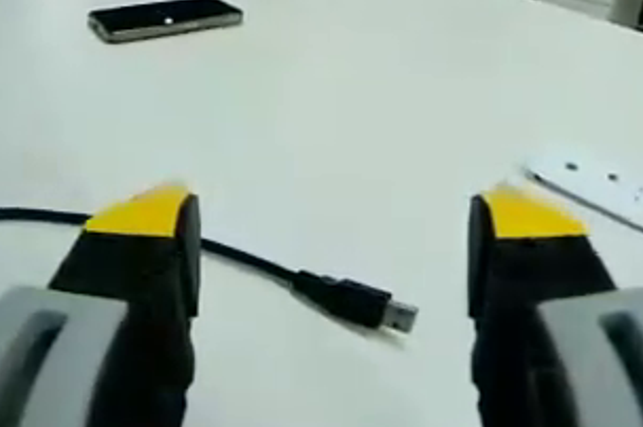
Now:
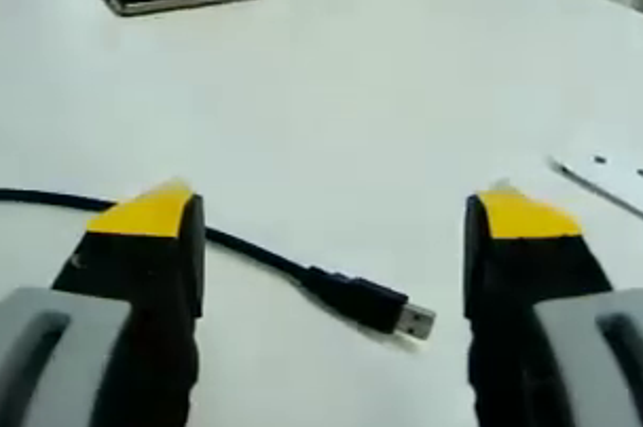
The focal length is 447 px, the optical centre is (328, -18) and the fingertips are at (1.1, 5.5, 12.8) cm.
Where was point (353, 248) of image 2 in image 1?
[339, 251]
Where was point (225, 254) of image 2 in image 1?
[217, 261]
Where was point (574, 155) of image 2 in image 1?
[546, 162]
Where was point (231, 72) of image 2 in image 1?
[216, 95]
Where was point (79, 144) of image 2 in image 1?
[72, 164]
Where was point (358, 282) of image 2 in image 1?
[344, 283]
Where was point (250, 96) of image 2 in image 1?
[235, 116]
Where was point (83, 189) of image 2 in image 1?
[78, 205]
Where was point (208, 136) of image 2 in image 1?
[196, 154]
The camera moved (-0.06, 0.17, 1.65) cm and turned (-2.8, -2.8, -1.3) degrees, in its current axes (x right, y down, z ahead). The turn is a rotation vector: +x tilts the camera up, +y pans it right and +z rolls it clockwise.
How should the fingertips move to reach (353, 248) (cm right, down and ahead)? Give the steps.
Same point in image 1: (339, 251)
Lens distortion: too large to triangulate
Depth ≈ 17.2 cm
Right of the camera ≈ 1.1 cm
Down from the camera ≈ 11.8 cm
From the fingertips = (right, down, depth) - fingertips = (1.1, 11.8, 17.2) - (1.1, 5.5, 12.8) = (0.0, 6.3, 4.4) cm
Between the fingers? no
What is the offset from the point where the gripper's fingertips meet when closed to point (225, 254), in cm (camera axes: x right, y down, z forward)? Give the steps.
Same point in image 1: (217, 261)
Lens distortion: too large to triangulate
Depth ≈ 15.8 cm
Right of the camera ≈ -4.3 cm
Down from the camera ≈ 11.4 cm
From the fingertips = (right, down, depth) - fingertips = (-4.3, 11.4, 15.8) - (1.1, 5.5, 12.8) = (-5.4, 5.9, 3.0) cm
Between the fingers? no
